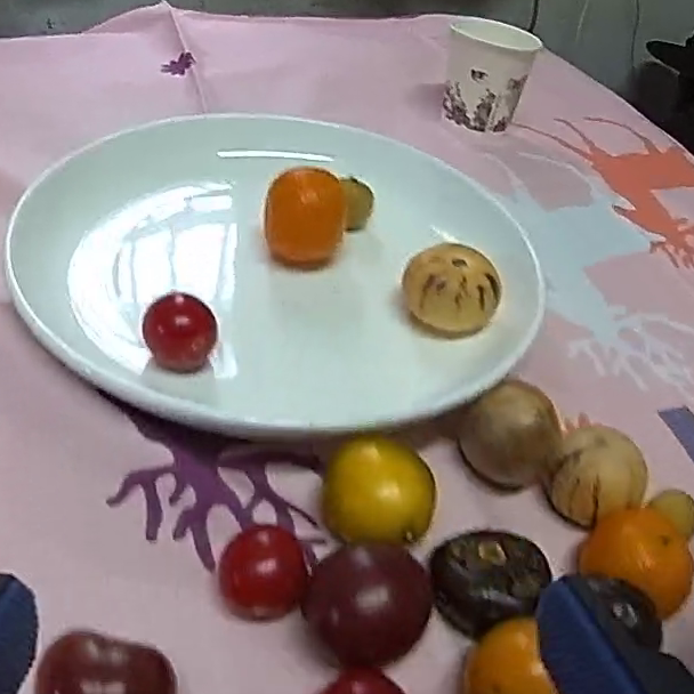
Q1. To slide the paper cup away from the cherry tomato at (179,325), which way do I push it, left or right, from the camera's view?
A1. Right.

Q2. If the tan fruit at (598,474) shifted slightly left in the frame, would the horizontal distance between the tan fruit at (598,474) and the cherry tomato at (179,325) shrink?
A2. Yes.

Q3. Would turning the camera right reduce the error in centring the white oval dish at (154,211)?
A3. No.

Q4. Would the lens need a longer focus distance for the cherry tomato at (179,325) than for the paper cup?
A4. No.

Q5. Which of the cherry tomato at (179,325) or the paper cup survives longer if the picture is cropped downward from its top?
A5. The cherry tomato.

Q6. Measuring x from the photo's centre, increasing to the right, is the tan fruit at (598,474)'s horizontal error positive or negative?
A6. Positive.

